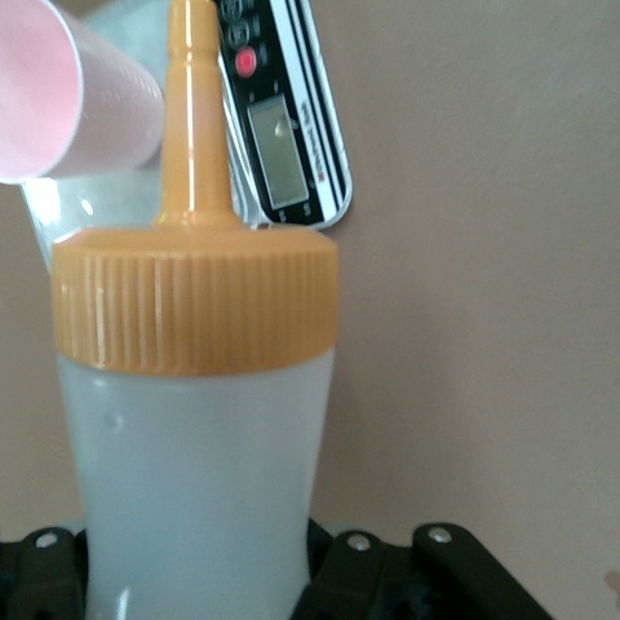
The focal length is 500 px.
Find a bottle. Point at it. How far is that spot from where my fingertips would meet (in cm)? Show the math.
Where the fingertips would meet: pixel (219, 494), depth: about 16.4 cm
Bottle: pixel (195, 319), depth: about 7.0 cm
Ahead = object depth - fingertip depth = 7.0 - 16.4 = -9.4 cm
Right of the fingertips: about 0.3 cm
Down from the fingertips: about -5.9 cm
Total distance = sqrt(ahead^2 + right^2 + down^2) = sqrt((-9.4)^2 + 0.3^2 + (-5.9)^2) = 11.1 cm
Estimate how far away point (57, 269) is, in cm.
7.8
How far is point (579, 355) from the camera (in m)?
0.259
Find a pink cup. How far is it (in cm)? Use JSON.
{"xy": [38, 97], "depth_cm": 25.5}
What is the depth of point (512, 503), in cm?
28.9
